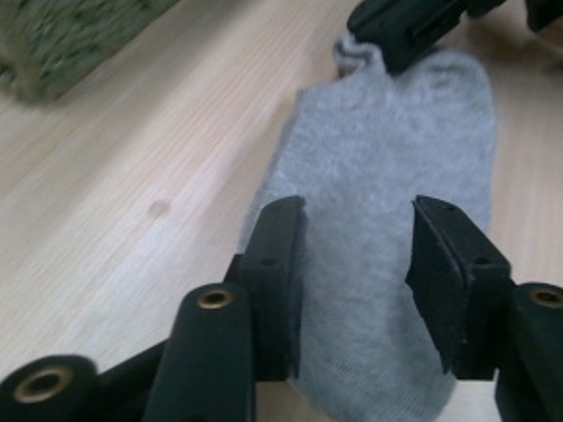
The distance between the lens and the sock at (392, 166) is 0.15 m.
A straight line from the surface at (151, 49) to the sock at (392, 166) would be 0.10 m long.
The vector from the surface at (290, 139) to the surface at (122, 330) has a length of 0.07 m.
